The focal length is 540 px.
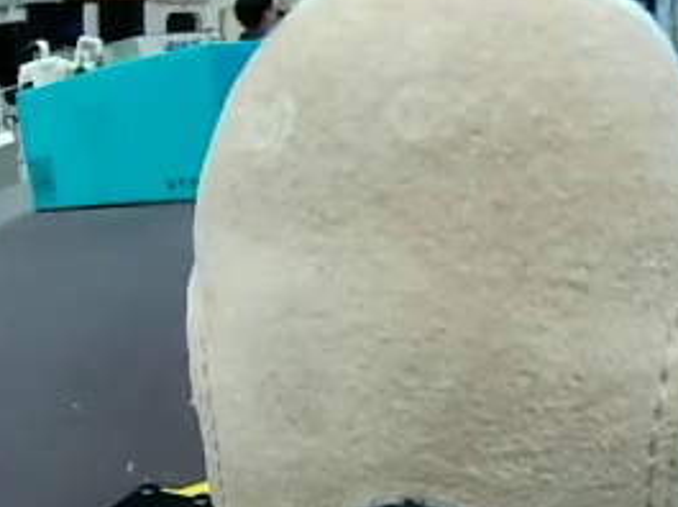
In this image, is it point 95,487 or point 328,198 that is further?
point 95,487

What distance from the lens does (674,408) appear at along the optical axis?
0.143ft

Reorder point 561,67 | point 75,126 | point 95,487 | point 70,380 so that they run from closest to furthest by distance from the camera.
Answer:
point 561,67 < point 95,487 < point 70,380 < point 75,126

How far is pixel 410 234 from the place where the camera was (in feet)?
0.167

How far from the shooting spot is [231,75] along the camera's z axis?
474 mm

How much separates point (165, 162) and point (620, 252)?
497 mm

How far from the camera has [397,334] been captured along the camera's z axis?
5.1cm

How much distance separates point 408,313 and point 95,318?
277mm

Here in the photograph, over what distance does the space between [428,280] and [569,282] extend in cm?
1.3

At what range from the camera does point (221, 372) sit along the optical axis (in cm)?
6.1

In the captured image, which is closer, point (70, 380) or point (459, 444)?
point (459, 444)

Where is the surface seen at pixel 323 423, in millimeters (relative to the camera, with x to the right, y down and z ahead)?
(-2, 17, 54)

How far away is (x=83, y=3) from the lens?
5.936 meters

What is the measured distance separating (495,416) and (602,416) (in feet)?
0.034

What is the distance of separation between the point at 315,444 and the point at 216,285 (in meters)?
0.021

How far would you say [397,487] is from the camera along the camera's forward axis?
50mm

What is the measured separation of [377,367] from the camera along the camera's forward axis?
5.1cm

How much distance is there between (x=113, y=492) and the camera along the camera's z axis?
0.509 ft

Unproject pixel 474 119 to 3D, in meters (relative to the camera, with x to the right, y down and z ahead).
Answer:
(0.013, -0.013, 0.049)

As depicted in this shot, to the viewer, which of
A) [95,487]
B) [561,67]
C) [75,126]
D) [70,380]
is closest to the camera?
[561,67]

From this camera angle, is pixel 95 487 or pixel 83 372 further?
pixel 83 372

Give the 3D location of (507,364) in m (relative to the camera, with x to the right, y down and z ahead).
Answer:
(0.015, 0.010, 0.047)

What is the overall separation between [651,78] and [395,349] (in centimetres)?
3.8
